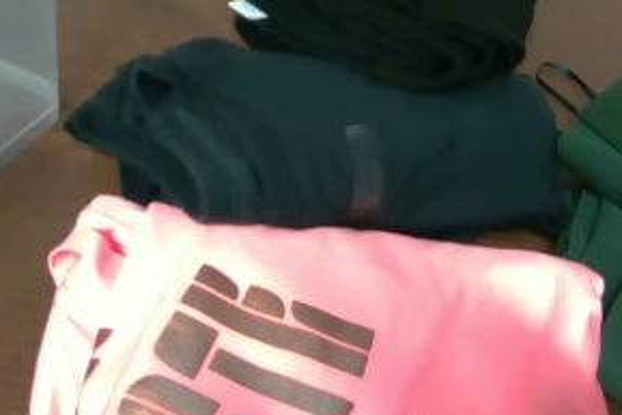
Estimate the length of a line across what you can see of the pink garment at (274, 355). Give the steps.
Physical size ~ 17.2 cm
Endpoints: (39, 355), (597, 355)
Apparent size = 597 - 39 = 558 px
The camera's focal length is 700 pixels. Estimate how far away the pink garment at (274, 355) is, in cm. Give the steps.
Depth = focal length * physical size / apparent size = 700 * 17.2 / 558 = 21.6 cm
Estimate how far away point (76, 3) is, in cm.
43.9
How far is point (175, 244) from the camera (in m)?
0.234
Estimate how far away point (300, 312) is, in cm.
22.3
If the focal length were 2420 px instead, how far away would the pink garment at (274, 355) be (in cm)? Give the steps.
Depth = focal length * physical size / apparent size = 2420 * 17.2 / 558 = 74.6 cm
